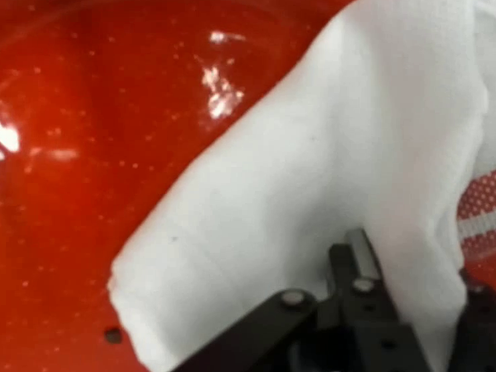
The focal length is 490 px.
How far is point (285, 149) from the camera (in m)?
0.151
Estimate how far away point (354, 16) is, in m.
0.146
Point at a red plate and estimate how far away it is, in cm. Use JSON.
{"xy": [62, 80], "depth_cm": 13.8}
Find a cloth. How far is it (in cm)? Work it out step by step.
Pixel: (425, 137)
Opposite edges: (264, 97), (464, 292)
Size in the image = √((464 - 264)² + (292 - 97)²) = 279 px
Real size ≈ 8.1 cm
Distance from the camera = focal length × real size / size in the image = 490 × 8.1 / 279 = 14.2 cm
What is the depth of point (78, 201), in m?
0.148
